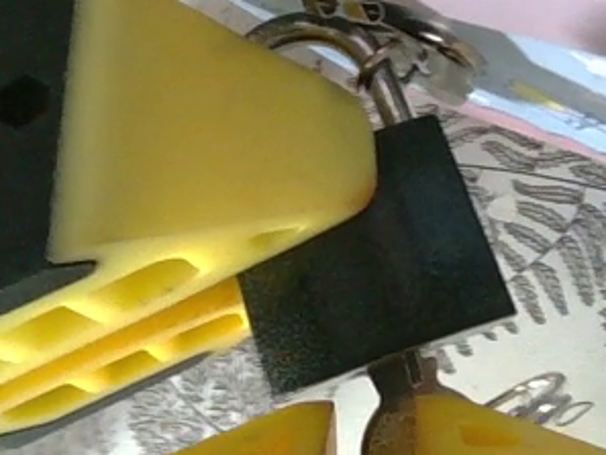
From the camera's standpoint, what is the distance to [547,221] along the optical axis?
0.139 m

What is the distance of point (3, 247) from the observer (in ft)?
0.256

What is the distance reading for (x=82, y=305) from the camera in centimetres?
8.9

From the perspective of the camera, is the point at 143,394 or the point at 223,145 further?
the point at 143,394

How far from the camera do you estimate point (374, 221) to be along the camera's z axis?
97mm

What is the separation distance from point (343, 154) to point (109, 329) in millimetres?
35

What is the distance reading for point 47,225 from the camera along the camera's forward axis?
0.078 meters

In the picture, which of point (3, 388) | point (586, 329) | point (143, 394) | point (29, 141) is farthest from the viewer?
point (143, 394)

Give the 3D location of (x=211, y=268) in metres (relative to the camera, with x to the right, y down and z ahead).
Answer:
(-0.010, 0.004, 0.093)

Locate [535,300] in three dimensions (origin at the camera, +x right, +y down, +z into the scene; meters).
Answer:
(0.040, 0.013, 0.137)

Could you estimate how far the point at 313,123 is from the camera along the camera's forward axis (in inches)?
3.75

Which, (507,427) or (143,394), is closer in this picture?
(507,427)

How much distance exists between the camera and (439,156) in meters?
0.099

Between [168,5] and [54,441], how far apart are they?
0.691ft

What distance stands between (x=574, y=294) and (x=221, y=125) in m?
0.072

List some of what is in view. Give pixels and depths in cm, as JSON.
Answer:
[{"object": "padlock", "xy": [380, 249], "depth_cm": 9.6}]

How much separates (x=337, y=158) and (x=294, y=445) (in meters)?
0.033

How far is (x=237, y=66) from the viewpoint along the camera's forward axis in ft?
0.302
